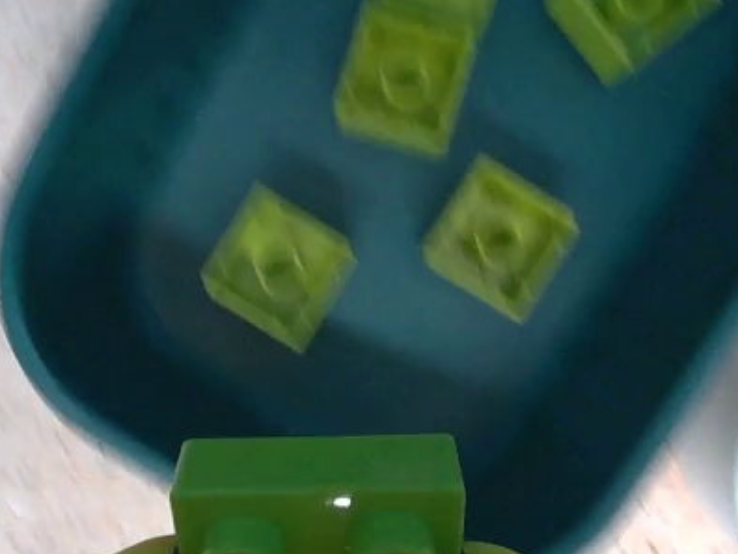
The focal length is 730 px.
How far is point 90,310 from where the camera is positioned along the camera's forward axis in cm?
20.3

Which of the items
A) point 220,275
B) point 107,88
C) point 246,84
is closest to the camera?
point 107,88

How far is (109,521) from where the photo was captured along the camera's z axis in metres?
0.23

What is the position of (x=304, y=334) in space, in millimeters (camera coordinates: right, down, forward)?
(-19, 17, 207)

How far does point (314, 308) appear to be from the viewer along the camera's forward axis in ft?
0.68

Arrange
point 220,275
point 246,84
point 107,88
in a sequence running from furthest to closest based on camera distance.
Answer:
1. point 246,84
2. point 220,275
3. point 107,88

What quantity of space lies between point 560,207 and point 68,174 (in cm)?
13.3

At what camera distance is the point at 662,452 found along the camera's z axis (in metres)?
0.17

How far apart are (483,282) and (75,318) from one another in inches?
4.52

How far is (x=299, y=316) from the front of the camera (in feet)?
0.68

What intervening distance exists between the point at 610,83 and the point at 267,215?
114 mm

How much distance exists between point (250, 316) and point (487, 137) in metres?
0.09

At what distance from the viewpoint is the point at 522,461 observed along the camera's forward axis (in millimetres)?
217

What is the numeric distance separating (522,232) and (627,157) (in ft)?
0.16

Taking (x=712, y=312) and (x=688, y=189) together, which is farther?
(x=688, y=189)

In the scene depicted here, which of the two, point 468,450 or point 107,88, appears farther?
point 468,450

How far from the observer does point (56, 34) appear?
230mm

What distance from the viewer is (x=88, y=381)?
0.18m

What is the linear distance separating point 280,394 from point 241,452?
14.7cm

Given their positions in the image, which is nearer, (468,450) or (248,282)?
(248,282)

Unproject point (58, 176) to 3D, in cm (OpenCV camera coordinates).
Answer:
(-7.5, -2.4, 17.2)

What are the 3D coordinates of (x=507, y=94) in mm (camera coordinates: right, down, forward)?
(43, -56, 232)

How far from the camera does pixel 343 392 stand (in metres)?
0.23
